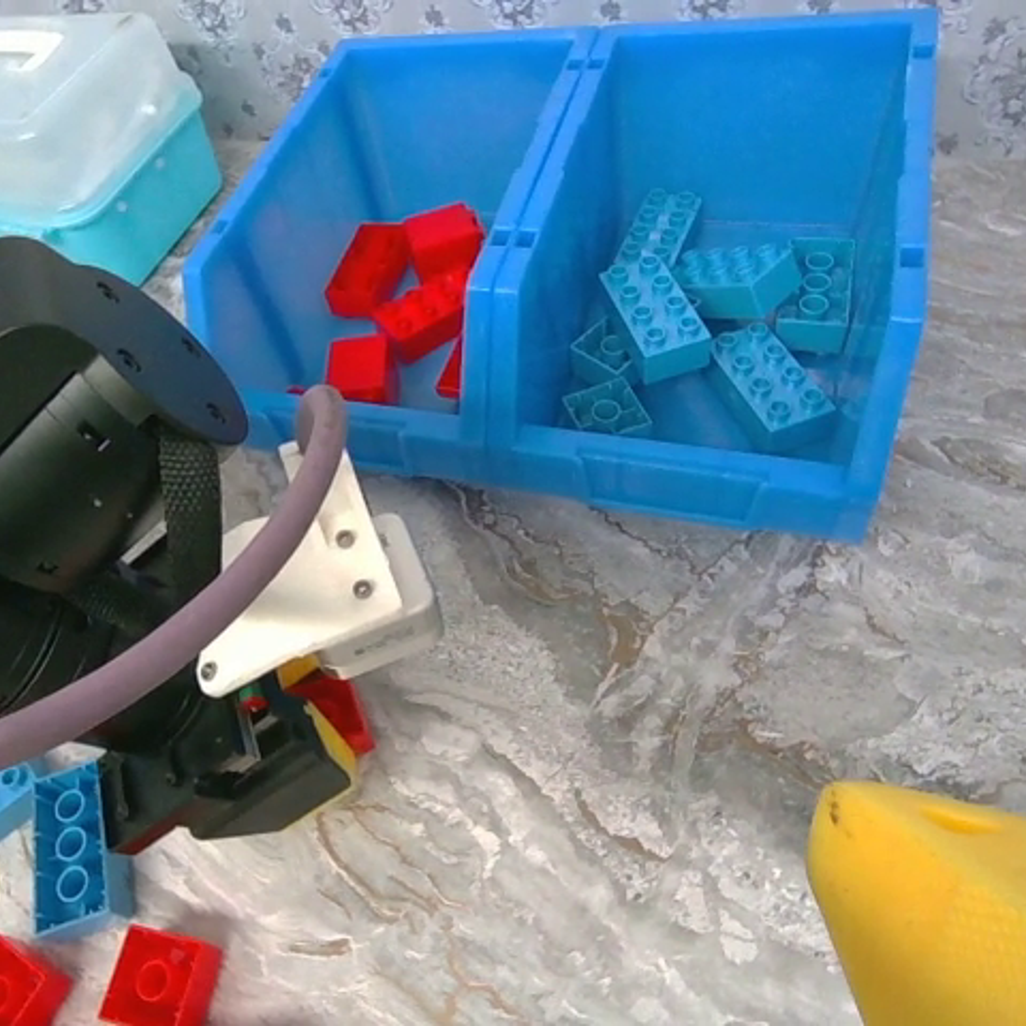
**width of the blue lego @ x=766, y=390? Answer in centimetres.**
approximately 3.5 cm

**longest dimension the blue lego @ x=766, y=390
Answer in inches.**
approximately 2.6 in

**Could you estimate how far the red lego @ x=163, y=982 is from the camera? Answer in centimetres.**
approximately 30.0 cm

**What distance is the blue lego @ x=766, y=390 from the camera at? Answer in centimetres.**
approximately 38.0 cm

